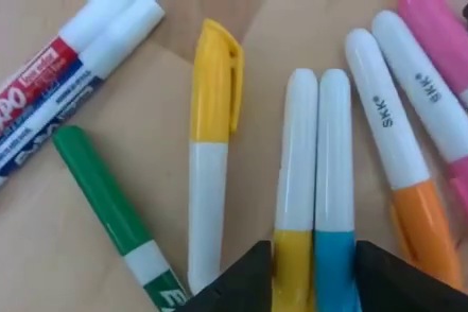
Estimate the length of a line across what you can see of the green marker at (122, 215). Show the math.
Actual span ≈ 1.1 cm
Endpoints: (104, 226), (134, 208)
Apparent span = √((134 − 104)² + (226 − 208)²) = 35 px
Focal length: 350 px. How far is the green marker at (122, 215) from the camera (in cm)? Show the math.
Distance = focal length × actual span / apparent span = 350 × 1.1 / 35 = 11.0 cm
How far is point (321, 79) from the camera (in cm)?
11.3
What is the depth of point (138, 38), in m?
0.11
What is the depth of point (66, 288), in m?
0.12
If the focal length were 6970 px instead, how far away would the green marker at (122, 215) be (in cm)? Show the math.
Distance = focal length × actual span / apparent span = 6970 × 1.1 / 35 = 219.1 cm
